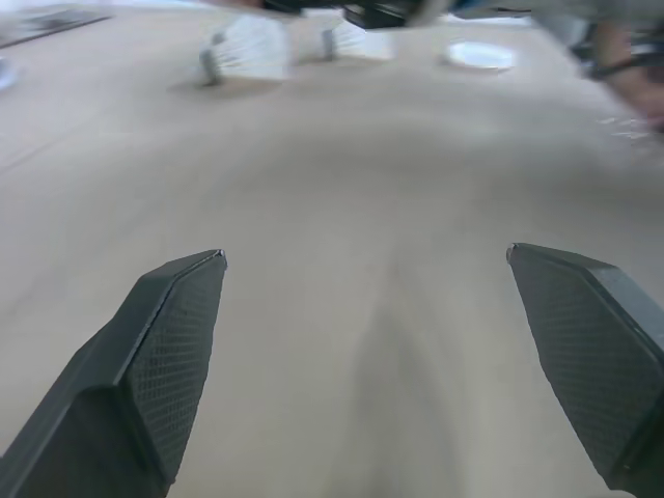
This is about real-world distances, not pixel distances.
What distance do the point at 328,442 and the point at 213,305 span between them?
0.180ft

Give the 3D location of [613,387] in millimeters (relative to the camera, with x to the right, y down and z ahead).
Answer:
(45, 22, 65)

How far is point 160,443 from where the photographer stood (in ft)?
0.21

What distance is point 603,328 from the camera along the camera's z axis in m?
0.07

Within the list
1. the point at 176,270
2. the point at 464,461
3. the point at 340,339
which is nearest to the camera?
the point at 176,270

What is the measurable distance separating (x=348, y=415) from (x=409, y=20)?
19.8cm

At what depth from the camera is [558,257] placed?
0.08 metres

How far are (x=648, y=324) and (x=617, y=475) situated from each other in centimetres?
2.5

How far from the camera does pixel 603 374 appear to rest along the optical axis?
6.7 centimetres

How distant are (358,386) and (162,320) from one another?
8.1 cm

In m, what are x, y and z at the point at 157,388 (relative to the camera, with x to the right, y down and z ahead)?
(-0.027, 0.022, 0.063)

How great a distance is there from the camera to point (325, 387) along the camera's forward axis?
130 millimetres

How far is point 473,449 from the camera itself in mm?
115

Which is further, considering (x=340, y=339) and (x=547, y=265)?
(x=340, y=339)

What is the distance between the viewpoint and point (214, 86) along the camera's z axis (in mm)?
382

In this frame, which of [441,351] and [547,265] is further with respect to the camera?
[441,351]

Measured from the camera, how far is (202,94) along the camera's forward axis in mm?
370

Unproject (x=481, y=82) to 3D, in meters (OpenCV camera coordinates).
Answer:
(0.151, -0.169, 0.412)

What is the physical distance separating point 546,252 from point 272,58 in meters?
0.32

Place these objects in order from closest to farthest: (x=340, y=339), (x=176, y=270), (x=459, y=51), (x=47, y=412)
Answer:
1. (x=47, y=412)
2. (x=176, y=270)
3. (x=340, y=339)
4. (x=459, y=51)

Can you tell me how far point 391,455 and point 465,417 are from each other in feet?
0.09

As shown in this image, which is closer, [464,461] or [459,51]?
[464,461]

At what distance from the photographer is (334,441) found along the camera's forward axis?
0.379ft
